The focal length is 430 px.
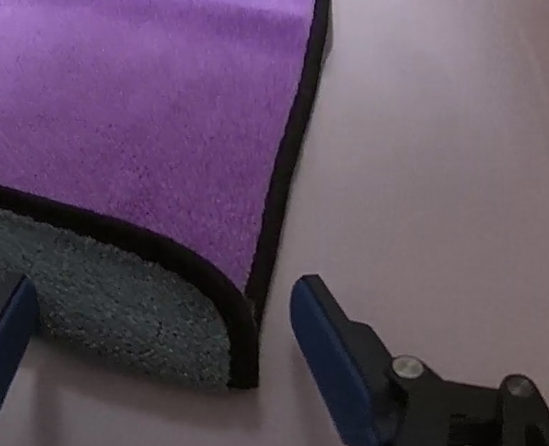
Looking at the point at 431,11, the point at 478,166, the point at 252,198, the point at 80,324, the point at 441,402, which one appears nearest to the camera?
the point at 441,402

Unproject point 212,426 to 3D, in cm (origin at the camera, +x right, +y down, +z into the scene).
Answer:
(-1.6, 6.4, 12.2)

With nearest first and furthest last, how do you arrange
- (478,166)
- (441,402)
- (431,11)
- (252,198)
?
1. (441,402)
2. (252,198)
3. (478,166)
4. (431,11)

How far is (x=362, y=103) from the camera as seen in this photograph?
0.592ft

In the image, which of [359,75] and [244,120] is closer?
[244,120]

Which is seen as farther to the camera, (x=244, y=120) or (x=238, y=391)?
(x=244, y=120)

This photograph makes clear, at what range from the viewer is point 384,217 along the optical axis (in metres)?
0.16

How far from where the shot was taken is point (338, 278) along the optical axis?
148 mm

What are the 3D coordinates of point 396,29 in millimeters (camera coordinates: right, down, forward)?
(70, -99, 206)

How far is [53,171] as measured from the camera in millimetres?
138

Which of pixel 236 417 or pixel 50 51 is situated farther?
pixel 50 51

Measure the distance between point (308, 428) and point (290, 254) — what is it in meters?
0.06

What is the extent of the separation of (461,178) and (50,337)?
172 millimetres

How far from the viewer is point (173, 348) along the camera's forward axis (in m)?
0.12

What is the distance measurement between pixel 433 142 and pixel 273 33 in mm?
88

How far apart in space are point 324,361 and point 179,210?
7.3 cm

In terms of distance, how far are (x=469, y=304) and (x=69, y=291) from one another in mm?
142

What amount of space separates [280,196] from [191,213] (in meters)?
0.03

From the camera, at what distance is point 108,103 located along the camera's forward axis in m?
0.15

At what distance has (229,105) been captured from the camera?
163mm

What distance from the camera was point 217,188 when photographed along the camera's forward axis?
0.15 meters

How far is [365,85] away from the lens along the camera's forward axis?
185 millimetres

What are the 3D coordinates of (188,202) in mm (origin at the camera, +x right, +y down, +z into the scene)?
(-29, -7, 144)
